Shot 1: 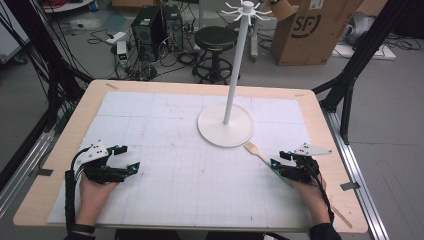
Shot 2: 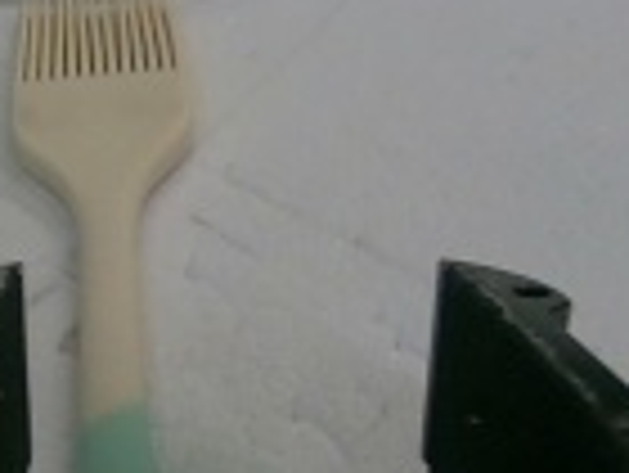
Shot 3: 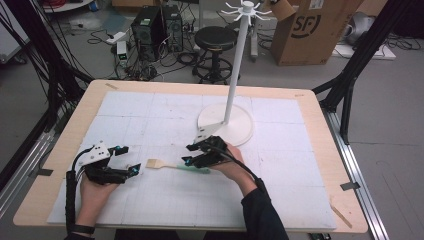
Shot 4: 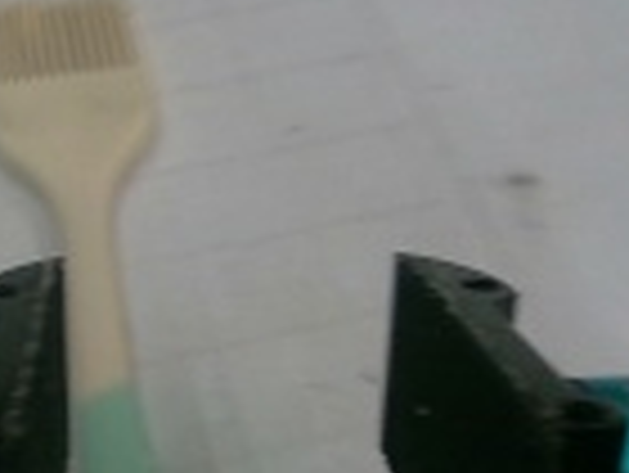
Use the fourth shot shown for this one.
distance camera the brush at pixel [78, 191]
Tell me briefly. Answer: Maybe 178 millimetres.
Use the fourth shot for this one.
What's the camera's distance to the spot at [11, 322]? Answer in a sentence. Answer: It's roughly 88 millimetres from the lens.
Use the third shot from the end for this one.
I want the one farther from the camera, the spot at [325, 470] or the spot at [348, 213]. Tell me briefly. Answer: Looks like the spot at [348, 213].
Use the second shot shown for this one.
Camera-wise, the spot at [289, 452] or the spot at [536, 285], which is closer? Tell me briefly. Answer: Closer: the spot at [536, 285]
